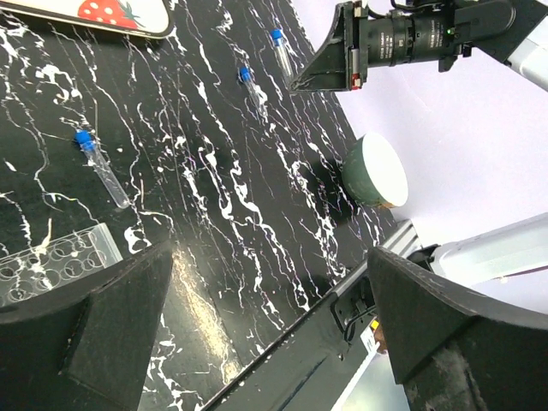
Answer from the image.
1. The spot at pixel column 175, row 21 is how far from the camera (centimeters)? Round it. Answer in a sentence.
From the viewpoint of this photo, the spot at pixel column 175, row 21 is 49 cm away.
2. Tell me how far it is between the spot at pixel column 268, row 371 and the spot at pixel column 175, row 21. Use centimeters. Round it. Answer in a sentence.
Measured point to point, the spot at pixel column 268, row 371 and the spot at pixel column 175, row 21 are 51 cm apart.
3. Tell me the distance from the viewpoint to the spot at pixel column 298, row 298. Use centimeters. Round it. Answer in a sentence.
The camera is separated from the spot at pixel column 298, row 298 by 48 cm.
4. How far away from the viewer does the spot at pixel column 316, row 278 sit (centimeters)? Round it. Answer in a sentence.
The spot at pixel column 316, row 278 sits 52 cm from the camera.
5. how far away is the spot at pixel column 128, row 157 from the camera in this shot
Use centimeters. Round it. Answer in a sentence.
Seen from the camera, the spot at pixel column 128, row 157 lies at a depth of 38 cm.
